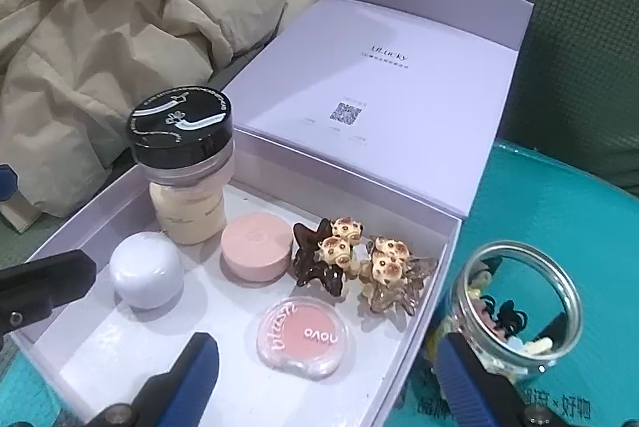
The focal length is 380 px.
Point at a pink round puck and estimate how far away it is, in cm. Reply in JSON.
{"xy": [256, 242], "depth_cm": 25.0}
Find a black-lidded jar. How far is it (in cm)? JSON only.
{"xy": [181, 132], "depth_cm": 19.6}
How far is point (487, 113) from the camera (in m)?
0.274
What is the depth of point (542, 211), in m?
0.325
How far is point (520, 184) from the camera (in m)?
0.349
